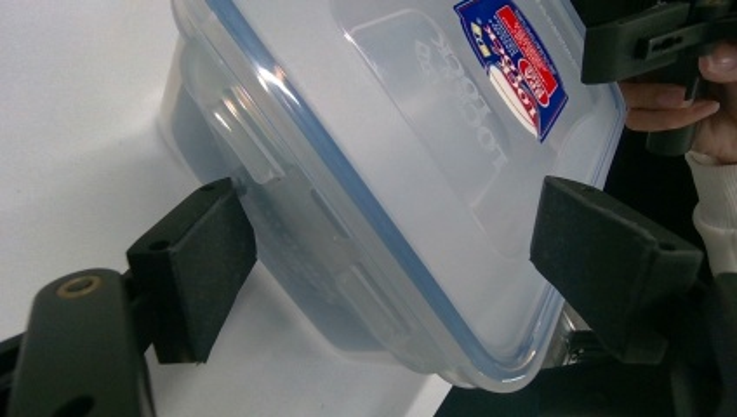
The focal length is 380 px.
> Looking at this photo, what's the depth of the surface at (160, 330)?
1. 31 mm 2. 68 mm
2. 68 mm
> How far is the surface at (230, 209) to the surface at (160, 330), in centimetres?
2.9 cm
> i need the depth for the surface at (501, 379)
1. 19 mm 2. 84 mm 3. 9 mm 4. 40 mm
2. 84 mm
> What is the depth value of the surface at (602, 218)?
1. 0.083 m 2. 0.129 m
1. 0.083 m
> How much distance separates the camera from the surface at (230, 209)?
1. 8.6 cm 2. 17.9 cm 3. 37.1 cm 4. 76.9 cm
1. 8.6 cm
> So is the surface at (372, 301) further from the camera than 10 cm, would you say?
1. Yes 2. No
2. No
